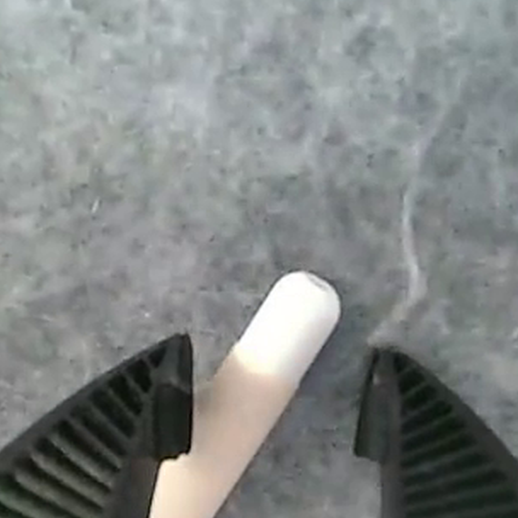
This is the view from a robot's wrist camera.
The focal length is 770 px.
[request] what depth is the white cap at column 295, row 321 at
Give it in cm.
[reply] Approx. 13.2 cm
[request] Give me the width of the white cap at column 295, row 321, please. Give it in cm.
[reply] Approx. 1.3 cm
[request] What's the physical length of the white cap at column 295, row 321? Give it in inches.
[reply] Approx. 0.8 in
